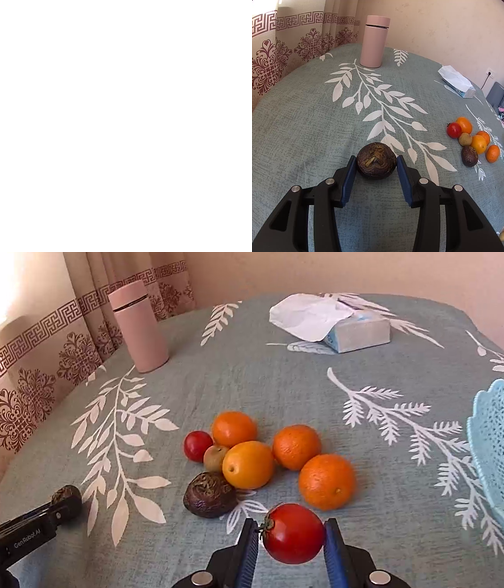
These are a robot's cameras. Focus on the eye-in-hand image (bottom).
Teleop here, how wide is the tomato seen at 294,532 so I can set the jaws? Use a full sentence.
From the image, the width of the tomato seen at 294,532 is estimated at 28 mm.

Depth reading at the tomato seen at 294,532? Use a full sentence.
The z-distance from the camera to the tomato seen at 294,532 is 111 mm.

